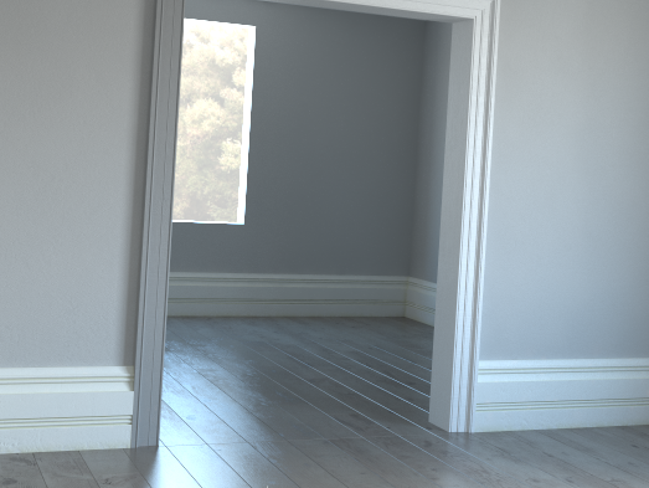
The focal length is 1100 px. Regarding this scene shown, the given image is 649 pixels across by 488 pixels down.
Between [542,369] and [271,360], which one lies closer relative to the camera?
[542,369]

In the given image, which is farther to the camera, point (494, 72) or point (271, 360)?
point (271, 360)

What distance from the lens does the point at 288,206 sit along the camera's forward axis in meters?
9.42

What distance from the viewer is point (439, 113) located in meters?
9.40

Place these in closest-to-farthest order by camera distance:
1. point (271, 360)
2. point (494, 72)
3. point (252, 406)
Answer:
point (494, 72) → point (252, 406) → point (271, 360)

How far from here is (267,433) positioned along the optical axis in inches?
210

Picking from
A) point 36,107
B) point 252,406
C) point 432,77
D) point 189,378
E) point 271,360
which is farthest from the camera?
point 432,77

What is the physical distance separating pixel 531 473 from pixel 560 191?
1554mm

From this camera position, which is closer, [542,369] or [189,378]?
[542,369]

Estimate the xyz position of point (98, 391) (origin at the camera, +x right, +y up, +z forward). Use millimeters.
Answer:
(-979, -638, 4889)

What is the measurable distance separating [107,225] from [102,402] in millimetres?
771

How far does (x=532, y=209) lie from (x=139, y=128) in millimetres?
2059

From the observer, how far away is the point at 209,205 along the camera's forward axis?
456 inches

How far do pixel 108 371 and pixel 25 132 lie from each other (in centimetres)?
110

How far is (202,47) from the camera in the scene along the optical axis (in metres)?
11.4

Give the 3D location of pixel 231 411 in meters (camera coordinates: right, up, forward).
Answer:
(-0.48, -0.86, 5.76)

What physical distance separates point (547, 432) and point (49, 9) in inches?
125

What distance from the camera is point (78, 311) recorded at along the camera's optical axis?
4861 millimetres

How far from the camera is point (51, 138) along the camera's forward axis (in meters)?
4.75

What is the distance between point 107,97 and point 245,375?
2.44 m

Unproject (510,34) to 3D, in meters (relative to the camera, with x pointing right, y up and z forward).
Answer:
(0.94, 1.06, 5.50)

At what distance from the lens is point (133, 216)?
4.91 metres

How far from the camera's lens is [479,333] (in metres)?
5.53
